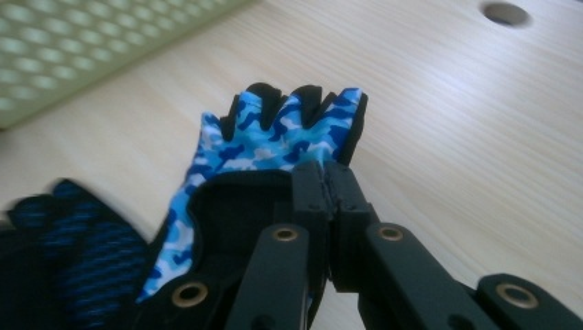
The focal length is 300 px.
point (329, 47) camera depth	276 mm.
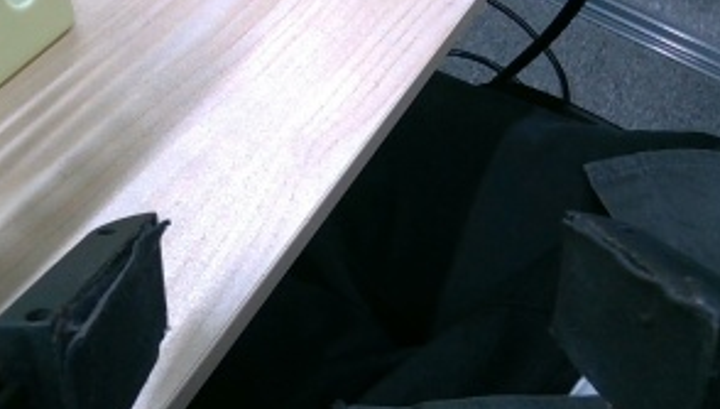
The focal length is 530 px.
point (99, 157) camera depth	129 mm.
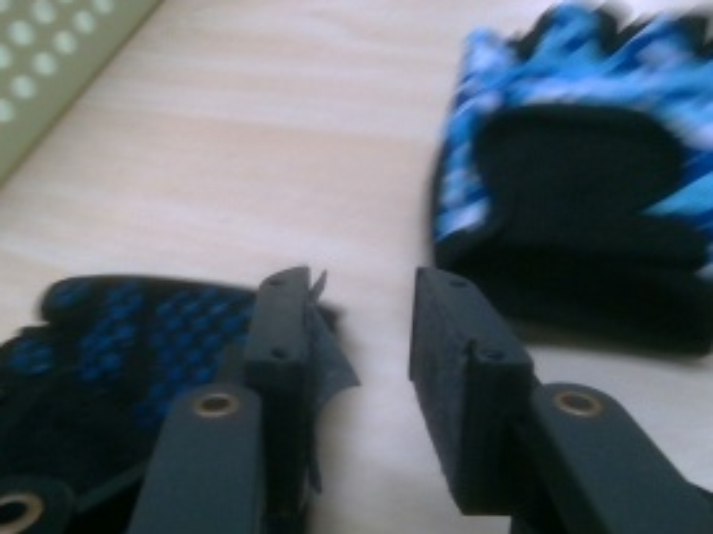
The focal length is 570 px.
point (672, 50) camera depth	173 mm.
